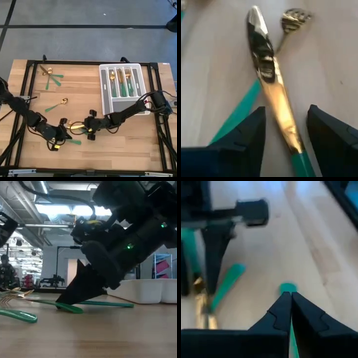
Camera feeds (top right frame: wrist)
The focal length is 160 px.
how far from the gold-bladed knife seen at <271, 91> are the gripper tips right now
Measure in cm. I'd put it at 2.1 centimetres.
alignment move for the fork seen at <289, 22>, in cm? 0.4 centimetres to the right and 6.1 centimetres up in the end effector's frame.
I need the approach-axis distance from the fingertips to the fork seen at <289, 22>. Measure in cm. Something like 4.5 centimetres.
